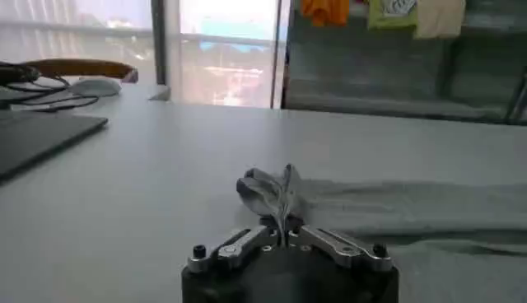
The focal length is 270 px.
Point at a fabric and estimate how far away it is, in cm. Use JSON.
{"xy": [445, 16], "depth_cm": 106.3}
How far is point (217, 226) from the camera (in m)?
0.226
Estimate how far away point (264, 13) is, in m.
1.585
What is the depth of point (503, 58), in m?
1.176
